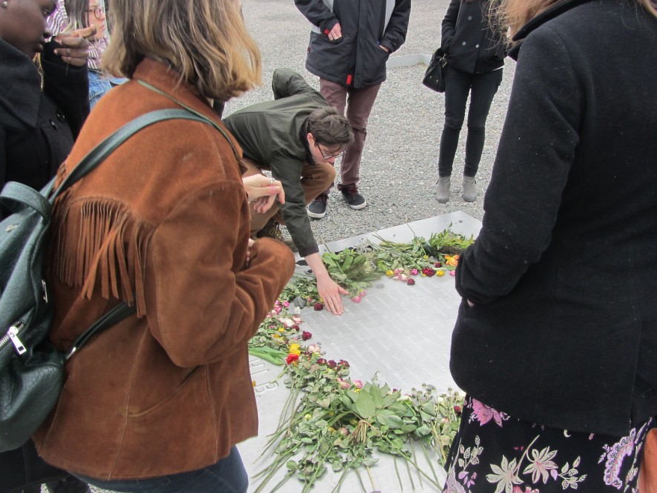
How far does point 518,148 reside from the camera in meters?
1.07

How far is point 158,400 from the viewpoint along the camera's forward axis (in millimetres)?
1175

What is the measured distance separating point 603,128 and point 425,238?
2.76m

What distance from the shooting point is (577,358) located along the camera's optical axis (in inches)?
48.0

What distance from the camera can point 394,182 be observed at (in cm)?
485

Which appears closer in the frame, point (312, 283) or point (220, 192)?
point (220, 192)

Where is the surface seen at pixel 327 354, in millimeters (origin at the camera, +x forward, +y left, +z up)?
(2790, 3, -510)

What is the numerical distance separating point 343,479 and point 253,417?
0.92 meters

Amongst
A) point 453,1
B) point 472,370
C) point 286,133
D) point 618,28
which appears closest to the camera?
point 618,28

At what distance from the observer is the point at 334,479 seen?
2180mm

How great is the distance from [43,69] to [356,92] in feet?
8.57

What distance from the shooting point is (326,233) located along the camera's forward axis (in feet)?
13.0

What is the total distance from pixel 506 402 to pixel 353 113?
3191mm

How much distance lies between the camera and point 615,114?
1030 millimetres

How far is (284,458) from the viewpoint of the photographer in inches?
88.0

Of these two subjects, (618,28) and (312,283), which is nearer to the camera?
(618,28)

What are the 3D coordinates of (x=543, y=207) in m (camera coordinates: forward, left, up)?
(1.08, -0.40, 0.07)

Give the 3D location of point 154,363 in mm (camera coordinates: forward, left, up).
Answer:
(1158, 340, -229)

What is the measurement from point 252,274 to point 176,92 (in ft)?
1.38

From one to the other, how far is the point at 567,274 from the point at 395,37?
3.29 m

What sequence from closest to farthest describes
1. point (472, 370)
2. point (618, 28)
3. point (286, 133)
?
point (618, 28), point (472, 370), point (286, 133)

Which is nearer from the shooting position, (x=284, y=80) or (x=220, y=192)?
(x=220, y=192)

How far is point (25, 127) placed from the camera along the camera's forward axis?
1.53m
